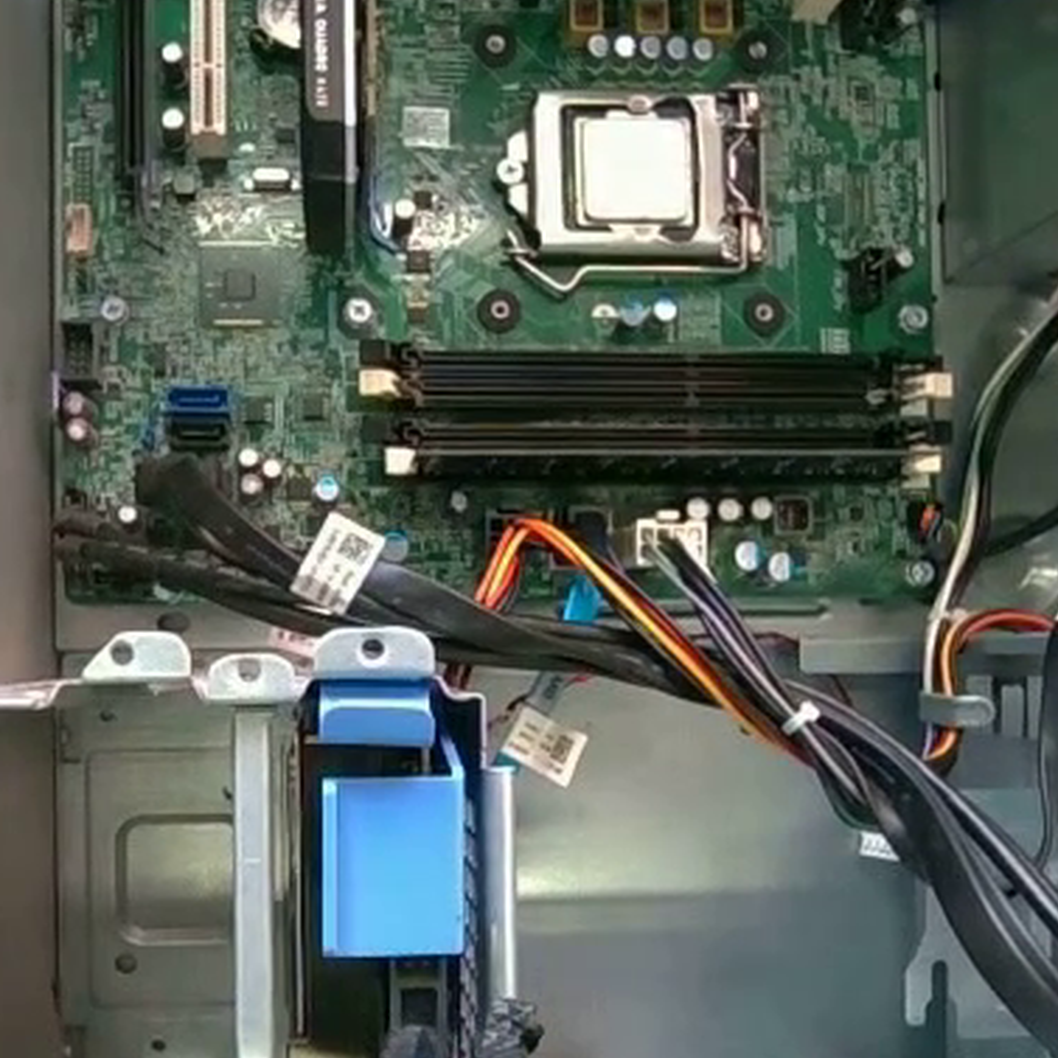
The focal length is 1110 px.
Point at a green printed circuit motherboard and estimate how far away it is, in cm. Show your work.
Pixel: (450, 245)
Endpoints: (63, 280), (933, 280)
Size in the image = 933 - 63 = 870 px
Physical size ~ 24.4 cm
Depth = focal length * physical size / size in the image = 1110 * 24.4 / 870 = 31.1 cm
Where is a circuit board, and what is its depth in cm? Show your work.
Pixel: (195, 282)
Endpoints: (64, 275), (931, 281)
Size in the image = sqrt((931 - 64)**2 + (281 - 275)**2) = 867 px
Physical size ~ 24.3 cm
Depth = focal length * physical size / size in the image = 1110 * 24.3 / 867 = 31.1 cm
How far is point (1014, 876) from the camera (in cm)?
23.0
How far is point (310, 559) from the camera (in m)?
0.23
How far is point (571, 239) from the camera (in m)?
0.30
